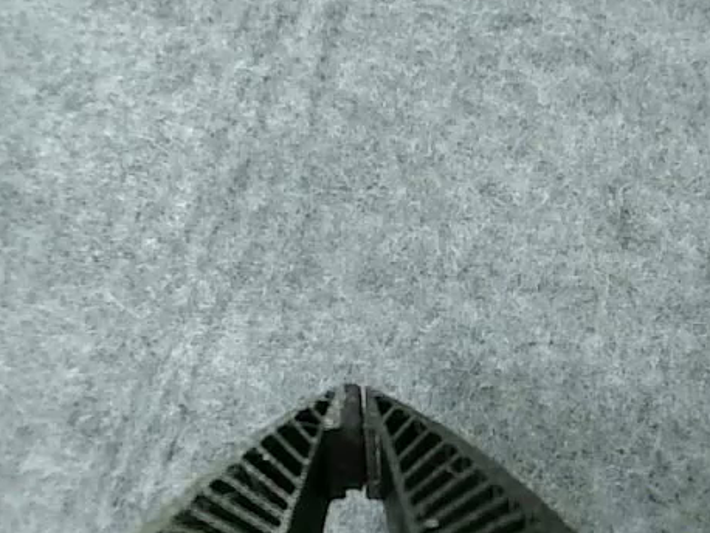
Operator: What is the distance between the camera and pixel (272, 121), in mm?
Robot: ~170 mm
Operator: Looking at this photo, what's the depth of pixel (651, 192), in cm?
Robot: ~15.3 cm
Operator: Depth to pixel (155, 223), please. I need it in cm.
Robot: ~16.6 cm
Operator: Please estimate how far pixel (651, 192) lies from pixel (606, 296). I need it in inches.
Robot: ~1.0 in
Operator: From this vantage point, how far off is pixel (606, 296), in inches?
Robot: ~5.8 in
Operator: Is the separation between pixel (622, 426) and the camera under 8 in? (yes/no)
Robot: yes
